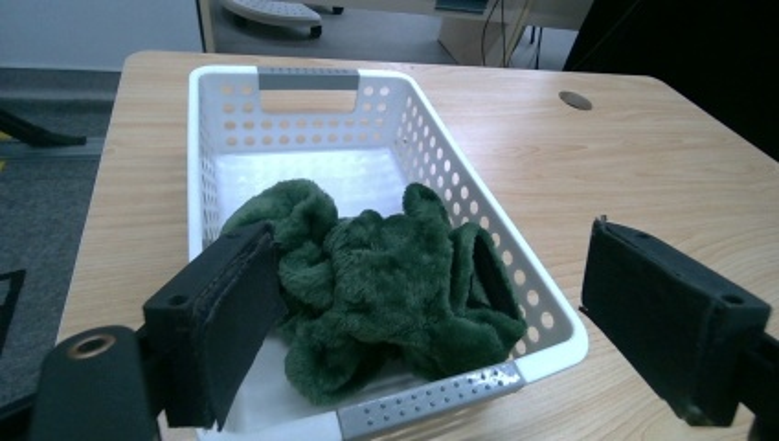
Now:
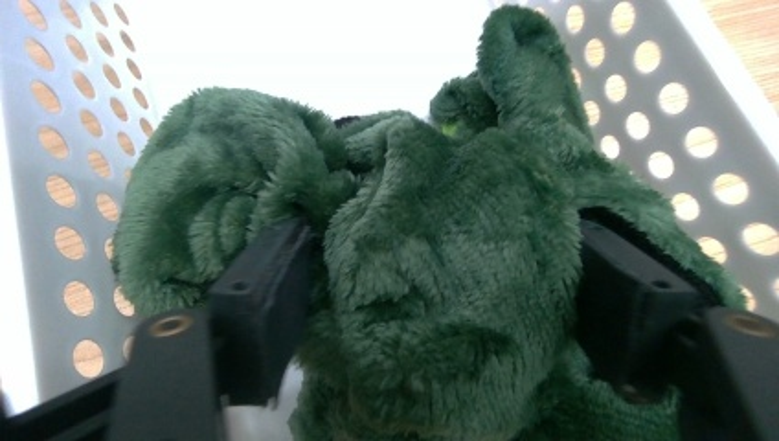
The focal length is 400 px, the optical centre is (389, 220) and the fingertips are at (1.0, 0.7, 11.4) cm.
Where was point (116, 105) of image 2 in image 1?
[213, 188]
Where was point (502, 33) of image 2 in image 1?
[414, 192]
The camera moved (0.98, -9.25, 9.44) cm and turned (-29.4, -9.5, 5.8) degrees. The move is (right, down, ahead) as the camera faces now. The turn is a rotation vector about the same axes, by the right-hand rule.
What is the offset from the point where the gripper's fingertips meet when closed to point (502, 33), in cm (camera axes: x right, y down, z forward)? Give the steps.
Same point in image 1: (414, 192)
Lens distortion: small
Without the rotation = (414, 192) rotated by (29.4, 9.5, -5.8) degrees = (480, -55)
Shift in y = -55 − 33 = -88 px
Pixels from centre = -55 − 220 = -275 px
Depth = (focal length × move down − pixels from centre × move ahead) / shift = (400 × (-9.25) − (-275) × 9.44) / (-88) = (-3700 − (-2596)) / (-88) = -1104 / (-88) = 12.5 cm
Right of the camera = (x − centre x) × depth / focal length = (502 − 389) × 12.5 / 400 = 3.5 cm
Down from the camera = (y − centre y) × depth / focal length = (33 − 220) × 12.5 / 400 = -5.8 cm
Offset = (right, down, depth) − fingertips = (3.5, -5.8, 12.5) − (1.0, 0.7, 11.4) = (2.5, -6.5, 1.1) cm
Between the fingers? no
